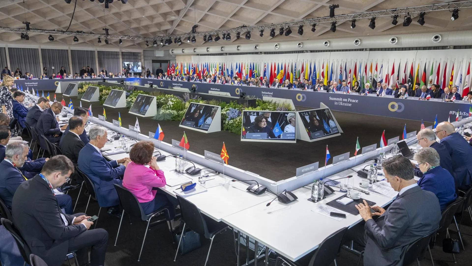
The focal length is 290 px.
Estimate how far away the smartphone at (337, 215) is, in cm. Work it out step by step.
Edge pixels: (329, 213), (346, 216)
Physical size across the line of sight: about 15.3 cm
Size in pixels = sqrt((346 - 329)^2 + (216 - 213)^2) = 17 px
Distance = focal length * physical size / size in pixels = 290 * 15.3 / 17 = 261.0 cm
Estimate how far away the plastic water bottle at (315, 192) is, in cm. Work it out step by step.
Edge pixels: (315, 180), (314, 202)
Physical size across the line of sight: about 23.5 cm
Size in pixels = sqrt((315 - 314)^2 + (202 - 180)^2) = 22 px
Distance = focal length * physical size / size in pixels = 290 * 23.5 / 22 = 309.8 cm
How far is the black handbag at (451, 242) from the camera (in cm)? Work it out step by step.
Edge pixels: (447, 228), (447, 253)
Physical size across the line of sight: about 25.3 cm
Size in pixels = 253 - 228 = 25 px
Distance = focal length * physical size / size in pixels = 290 * 25.3 / 25 = 293.5 cm
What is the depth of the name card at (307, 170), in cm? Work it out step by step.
Edge pixels: (296, 173), (318, 165)
Physical size across the line of sight: about 28.7 cm
Size in pixels = sqrt((318 - 296)^2 + (173 - 165)^2) = 23 px
Distance = focal length * physical size / size in pixels = 290 * 28.7 / 23 = 361.9 cm
